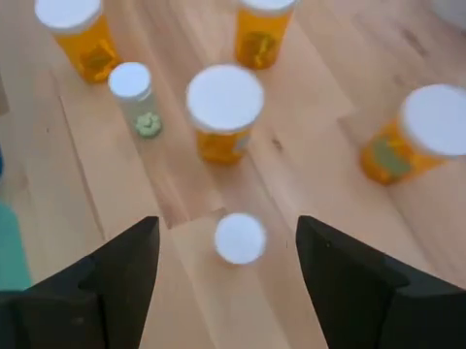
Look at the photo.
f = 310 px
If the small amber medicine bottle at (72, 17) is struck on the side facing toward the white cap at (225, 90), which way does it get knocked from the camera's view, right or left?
left
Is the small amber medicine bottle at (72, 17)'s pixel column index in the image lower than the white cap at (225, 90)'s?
yes
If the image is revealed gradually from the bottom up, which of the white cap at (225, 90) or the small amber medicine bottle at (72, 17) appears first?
the white cap
